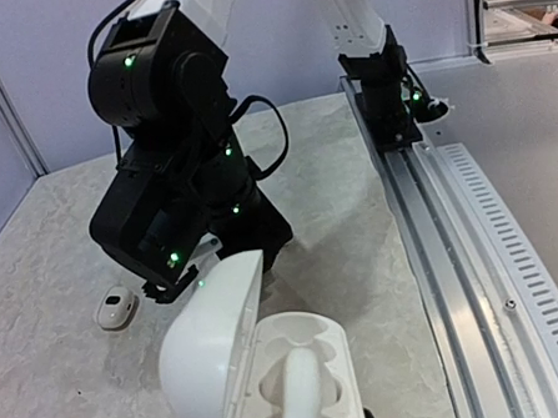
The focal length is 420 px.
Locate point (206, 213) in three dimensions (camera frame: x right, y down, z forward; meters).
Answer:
(-0.049, 0.003, 0.283)

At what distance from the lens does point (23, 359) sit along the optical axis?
43.5cm

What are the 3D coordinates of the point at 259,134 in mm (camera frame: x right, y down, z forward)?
(-34, -128, 721)

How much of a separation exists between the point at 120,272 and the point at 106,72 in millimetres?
339

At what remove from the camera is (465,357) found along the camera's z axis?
31.2 centimetres

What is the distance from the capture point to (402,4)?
2.393 feet

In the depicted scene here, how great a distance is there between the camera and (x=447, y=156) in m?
0.532

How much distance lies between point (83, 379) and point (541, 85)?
2.651 feet

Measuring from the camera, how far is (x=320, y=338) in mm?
91

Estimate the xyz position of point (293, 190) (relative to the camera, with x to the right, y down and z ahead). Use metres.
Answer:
(0.020, -0.025, 0.564)

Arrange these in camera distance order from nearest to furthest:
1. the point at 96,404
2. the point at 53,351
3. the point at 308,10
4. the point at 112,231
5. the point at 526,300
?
the point at 112,231 → the point at 526,300 → the point at 96,404 → the point at 53,351 → the point at 308,10

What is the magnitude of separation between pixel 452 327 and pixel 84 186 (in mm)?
686

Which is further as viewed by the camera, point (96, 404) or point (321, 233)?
point (321, 233)

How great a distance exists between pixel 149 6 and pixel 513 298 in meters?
0.376

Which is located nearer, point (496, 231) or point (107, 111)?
point (107, 111)

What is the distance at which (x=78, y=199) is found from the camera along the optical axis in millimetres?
722

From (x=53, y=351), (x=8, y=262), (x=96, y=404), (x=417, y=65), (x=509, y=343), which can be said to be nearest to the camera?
(x=509, y=343)

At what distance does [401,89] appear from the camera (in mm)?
600

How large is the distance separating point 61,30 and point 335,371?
894 mm

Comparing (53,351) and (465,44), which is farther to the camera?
(465,44)

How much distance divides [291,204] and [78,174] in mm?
513

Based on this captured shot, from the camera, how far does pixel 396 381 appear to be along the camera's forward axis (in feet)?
1.036

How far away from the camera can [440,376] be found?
0.307 meters
